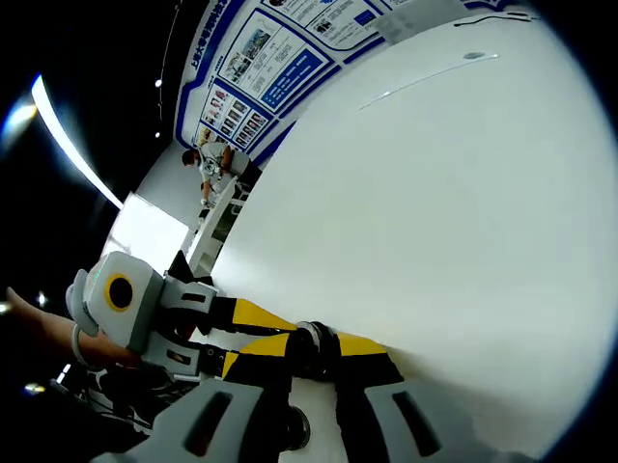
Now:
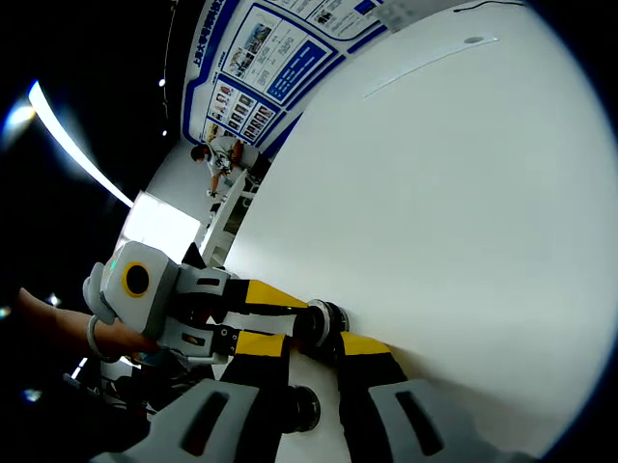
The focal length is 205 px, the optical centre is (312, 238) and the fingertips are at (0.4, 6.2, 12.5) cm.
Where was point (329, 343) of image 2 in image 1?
[316, 365]
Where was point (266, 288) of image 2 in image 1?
[254, 308]
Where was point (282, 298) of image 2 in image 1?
[270, 319]
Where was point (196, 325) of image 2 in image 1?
[181, 343]
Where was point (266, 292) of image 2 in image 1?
[253, 312]
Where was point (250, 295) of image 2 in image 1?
[237, 315]
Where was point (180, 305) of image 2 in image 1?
[164, 320]
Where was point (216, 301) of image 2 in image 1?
[202, 318]
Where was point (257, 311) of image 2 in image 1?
[244, 330]
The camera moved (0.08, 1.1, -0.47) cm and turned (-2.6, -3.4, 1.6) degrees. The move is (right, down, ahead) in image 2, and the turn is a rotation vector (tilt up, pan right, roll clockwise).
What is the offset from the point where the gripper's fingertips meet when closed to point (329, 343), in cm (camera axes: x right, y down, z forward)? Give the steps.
Same point in image 1: (316, 365)
Lens distortion: too large to triangulate
Estimated depth ≈ 12.1 cm
Right of the camera ≈ 1.1 cm
Down from the camera ≈ 6.8 cm
From the fingertips = (right, down, depth) - fingertips = (1.1, 6.8, 12.1) - (0.4, 6.2, 12.5) = (0.7, 0.6, -0.4) cm
Between the fingers? yes
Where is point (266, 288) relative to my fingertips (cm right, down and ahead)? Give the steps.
Same point in image 1: (254, 308)
Lens distortion: too large to triangulate
Estimated depth ≈ 14.6 cm
Right of the camera ≈ -3.4 cm
Down from the camera ≈ 3.7 cm
From the fingertips = (right, down, depth) - fingertips = (-3.4, 3.7, 14.6) - (0.4, 6.2, 12.5) = (-3.8, -2.5, 2.1) cm
Between the fingers? no
